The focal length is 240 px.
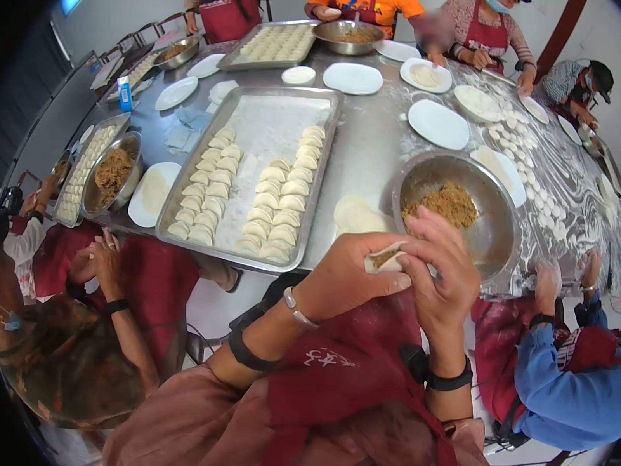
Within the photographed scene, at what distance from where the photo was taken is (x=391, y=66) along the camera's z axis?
675 mm

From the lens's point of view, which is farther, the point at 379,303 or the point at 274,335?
the point at 379,303

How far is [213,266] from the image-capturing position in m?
0.83

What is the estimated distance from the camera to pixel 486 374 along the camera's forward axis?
0.41m

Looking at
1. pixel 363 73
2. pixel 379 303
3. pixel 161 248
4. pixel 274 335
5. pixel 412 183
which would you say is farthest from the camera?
pixel 363 73

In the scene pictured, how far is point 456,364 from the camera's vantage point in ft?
0.69

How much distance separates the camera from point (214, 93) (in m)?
0.64

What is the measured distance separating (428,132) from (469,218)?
250 millimetres

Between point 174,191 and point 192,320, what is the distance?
2.578 ft

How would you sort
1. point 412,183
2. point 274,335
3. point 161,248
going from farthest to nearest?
point 161,248, point 412,183, point 274,335

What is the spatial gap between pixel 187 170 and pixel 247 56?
22.81 inches

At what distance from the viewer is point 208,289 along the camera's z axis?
1.08m

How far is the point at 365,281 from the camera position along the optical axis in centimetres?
22.0

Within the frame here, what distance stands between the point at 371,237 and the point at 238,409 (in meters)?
0.22

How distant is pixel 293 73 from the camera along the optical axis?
1.966 ft

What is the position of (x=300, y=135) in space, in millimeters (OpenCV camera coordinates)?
(-27, -233, 541)

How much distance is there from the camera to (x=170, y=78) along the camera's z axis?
85.0 cm

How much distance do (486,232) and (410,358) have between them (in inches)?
13.49

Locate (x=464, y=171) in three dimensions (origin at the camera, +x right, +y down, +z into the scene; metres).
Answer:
(0.340, -0.140, 0.441)

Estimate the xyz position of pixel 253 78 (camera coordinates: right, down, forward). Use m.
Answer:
(-0.224, -0.560, 0.724)

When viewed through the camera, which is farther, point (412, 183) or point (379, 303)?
point (379, 303)

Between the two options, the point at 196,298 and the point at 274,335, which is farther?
the point at 196,298

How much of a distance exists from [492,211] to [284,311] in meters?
0.48
